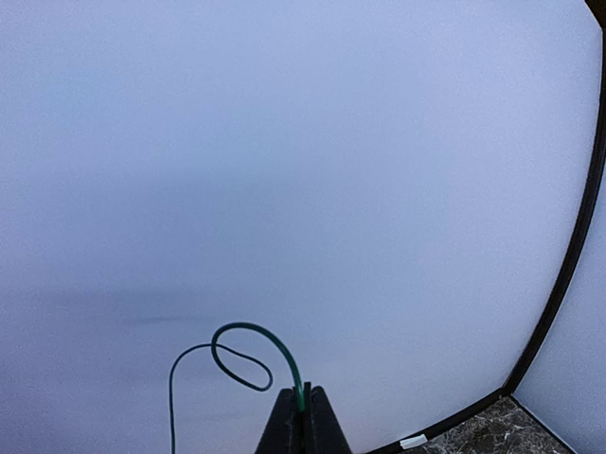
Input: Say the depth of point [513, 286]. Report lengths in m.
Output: 0.509m
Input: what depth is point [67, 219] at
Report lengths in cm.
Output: 22.6cm
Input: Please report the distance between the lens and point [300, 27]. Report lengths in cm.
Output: 24.1cm
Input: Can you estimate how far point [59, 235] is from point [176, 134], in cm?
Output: 13.5cm
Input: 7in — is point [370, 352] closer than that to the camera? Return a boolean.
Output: false
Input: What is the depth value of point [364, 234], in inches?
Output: 13.2in
